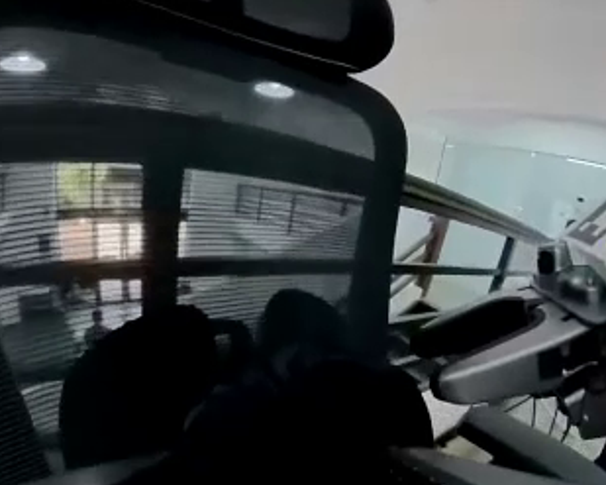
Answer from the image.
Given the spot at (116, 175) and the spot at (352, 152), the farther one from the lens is the spot at (352, 152).
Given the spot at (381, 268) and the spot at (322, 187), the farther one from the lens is the spot at (381, 268).
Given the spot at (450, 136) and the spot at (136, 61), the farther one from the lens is the spot at (450, 136).
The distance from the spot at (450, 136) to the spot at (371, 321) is 5103mm.
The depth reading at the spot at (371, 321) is 380mm.
